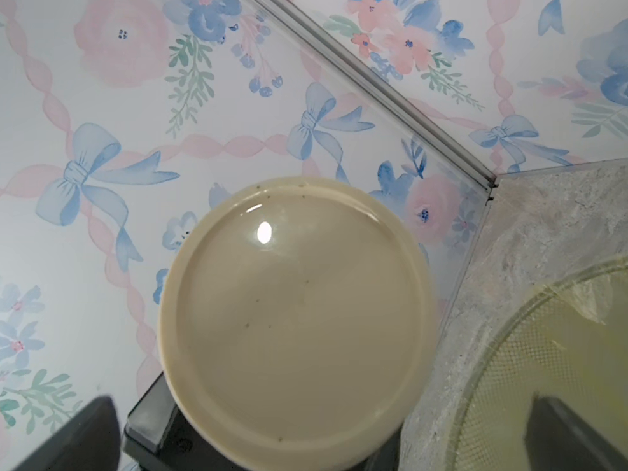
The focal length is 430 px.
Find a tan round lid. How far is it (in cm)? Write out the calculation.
Pixel: (298, 302)
Edges: (184, 244), (411, 407)
Size in the image = √((411 − 184)² + (407 − 244)²) = 279 px
Actual size ≈ 7.3 cm
Depth = focal length × actual size ÷ size in the image = 430 × 7.3 ÷ 279 = 11.3 cm
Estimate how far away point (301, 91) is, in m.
0.780
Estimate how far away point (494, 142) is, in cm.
81.7
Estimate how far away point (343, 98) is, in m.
0.816
